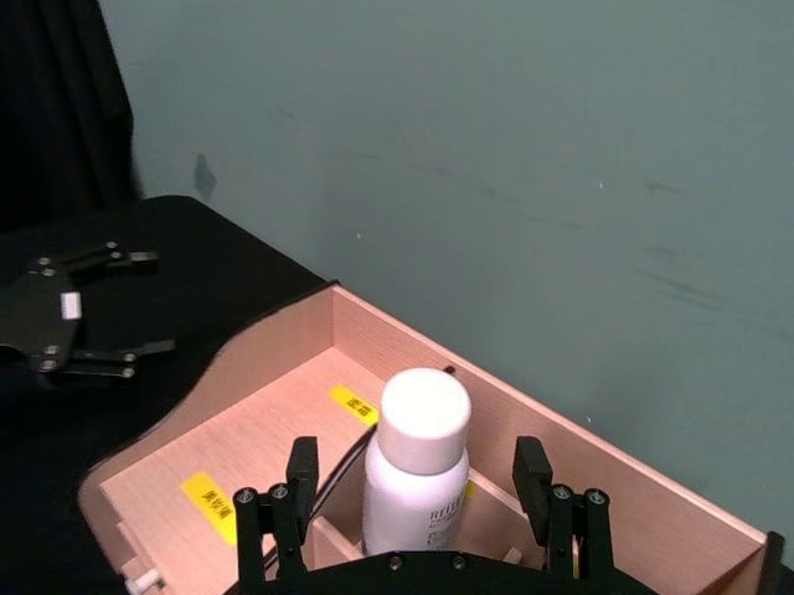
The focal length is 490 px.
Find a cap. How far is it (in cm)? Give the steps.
Position in the image: (426, 405)
Endpoints: (415, 472), (432, 368)
Size in pixels = sqrt((432 - 415)^2 + (472 - 368)^2) = 105 px
True size ≈ 4.0 cm
Distance = focal length * true size / size in pixels = 490 * 4.0 / 105 = 18.7 cm
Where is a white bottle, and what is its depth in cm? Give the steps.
Position in the image: (417, 458)
Endpoints: (366, 459), (468, 464)
Size in pixels = sqrt((468 - 366)^2 + (464 - 459)^2) = 102 px
True size ≈ 4.1 cm
Distance = focal length * true size / size in pixels = 490 * 4.1 / 102 = 19.7 cm
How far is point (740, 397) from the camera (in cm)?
32.8
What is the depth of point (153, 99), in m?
0.755
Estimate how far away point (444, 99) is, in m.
0.399
